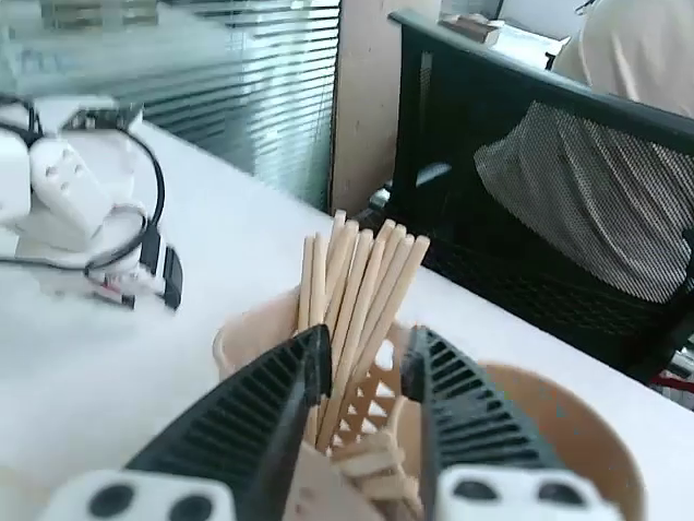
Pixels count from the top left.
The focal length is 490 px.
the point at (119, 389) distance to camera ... 34 cm
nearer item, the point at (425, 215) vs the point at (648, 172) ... the point at (648, 172)
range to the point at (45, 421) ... 31 cm
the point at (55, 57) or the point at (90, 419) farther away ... the point at (55, 57)
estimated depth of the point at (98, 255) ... 31 cm
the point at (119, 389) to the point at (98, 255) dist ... 10 cm
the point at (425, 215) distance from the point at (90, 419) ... 56 cm
